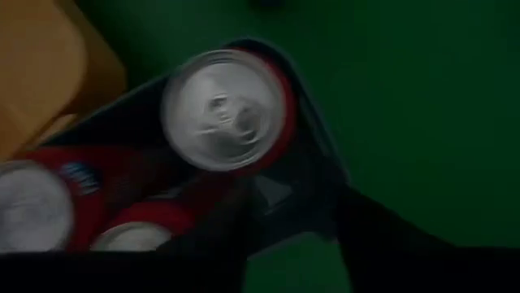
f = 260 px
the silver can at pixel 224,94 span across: 60 millimeters
